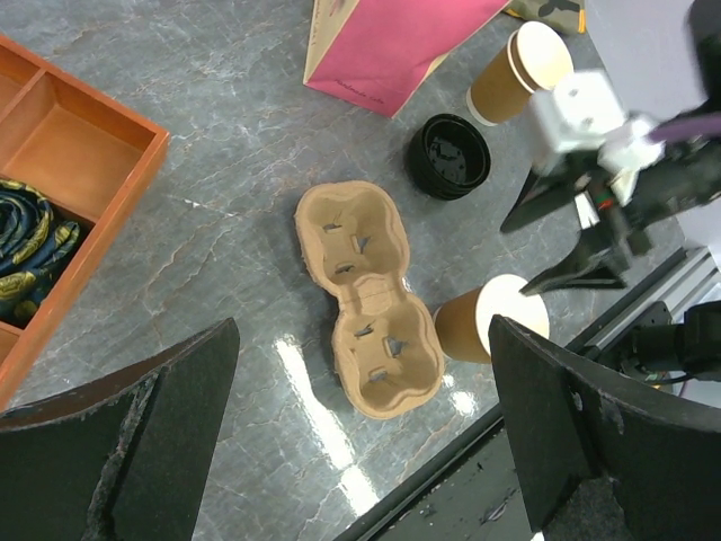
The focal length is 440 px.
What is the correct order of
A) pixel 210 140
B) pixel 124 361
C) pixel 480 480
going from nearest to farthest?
pixel 124 361 < pixel 210 140 < pixel 480 480

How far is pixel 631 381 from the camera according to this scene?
0.298ft

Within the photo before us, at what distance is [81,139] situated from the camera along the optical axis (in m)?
0.353

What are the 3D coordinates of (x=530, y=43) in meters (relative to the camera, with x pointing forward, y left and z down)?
(0.487, -0.182, -0.255)

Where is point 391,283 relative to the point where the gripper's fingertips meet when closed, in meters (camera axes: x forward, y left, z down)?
(0.270, -0.025, -0.008)

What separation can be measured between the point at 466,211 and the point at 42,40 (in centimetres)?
44.0

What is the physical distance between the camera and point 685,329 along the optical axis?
0.540m

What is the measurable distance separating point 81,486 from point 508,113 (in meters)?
0.577

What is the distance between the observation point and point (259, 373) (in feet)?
1.252

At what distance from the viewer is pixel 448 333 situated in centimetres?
43.8

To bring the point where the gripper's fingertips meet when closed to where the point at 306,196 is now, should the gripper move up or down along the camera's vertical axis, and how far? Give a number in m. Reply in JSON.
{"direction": "up", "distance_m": 0.085}

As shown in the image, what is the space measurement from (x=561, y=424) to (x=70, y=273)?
311 millimetres

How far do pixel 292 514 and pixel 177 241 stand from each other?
0.250 metres

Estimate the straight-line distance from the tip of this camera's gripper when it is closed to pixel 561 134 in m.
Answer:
0.159

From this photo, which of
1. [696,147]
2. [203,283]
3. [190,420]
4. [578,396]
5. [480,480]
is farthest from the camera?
[480,480]

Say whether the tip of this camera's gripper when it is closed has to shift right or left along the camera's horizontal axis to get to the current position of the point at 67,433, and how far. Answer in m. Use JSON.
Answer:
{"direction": "left", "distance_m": 0.043}

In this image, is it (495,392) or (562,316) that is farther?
(562,316)

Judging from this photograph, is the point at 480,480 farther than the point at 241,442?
Yes

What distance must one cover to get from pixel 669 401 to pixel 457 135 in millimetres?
462

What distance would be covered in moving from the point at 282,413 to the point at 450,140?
34.2 cm

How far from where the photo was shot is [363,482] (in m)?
0.404

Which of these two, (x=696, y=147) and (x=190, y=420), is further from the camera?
(x=696, y=147)

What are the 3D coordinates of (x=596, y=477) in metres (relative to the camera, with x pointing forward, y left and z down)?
(0.081, -0.042, 0.038)

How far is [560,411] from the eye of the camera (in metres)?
0.095

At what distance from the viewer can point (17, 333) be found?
0.895ft

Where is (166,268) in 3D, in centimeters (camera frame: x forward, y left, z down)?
(36.5, 16.7, -0.3)

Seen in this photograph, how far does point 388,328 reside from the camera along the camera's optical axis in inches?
17.40
